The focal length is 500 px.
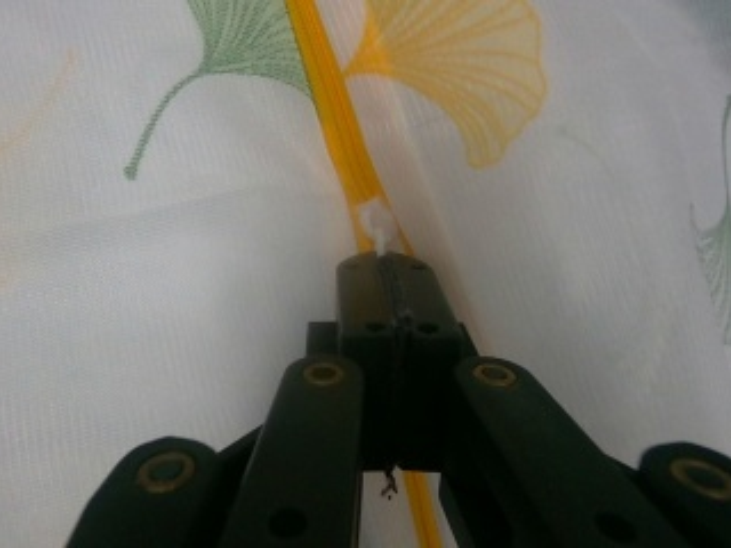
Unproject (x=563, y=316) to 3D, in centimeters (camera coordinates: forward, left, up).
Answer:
(13.2, -5.1, -1.1)

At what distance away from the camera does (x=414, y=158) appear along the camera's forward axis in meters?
0.116

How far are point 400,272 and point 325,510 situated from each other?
0.174 feet

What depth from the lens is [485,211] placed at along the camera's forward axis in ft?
0.435

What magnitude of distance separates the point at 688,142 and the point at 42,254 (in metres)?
0.168

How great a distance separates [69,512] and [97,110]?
0.094m

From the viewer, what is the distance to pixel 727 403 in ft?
0.433

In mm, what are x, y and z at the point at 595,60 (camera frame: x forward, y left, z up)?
(139, -62, 58)

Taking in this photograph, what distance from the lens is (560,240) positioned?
13.2 centimetres

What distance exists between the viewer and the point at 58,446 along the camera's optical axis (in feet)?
0.352

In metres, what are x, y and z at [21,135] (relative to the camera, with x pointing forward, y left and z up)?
(0.112, 0.082, 0.033)

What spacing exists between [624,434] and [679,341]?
0.091 feet

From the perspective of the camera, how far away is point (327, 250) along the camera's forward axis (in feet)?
0.365

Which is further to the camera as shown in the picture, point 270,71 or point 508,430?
point 270,71

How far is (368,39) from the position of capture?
0.425 feet

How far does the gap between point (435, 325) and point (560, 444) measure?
26 mm

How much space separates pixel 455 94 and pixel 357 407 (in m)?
0.096

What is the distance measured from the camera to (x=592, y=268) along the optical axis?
13.2cm

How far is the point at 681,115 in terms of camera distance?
0.140 m

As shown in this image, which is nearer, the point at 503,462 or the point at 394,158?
the point at 503,462
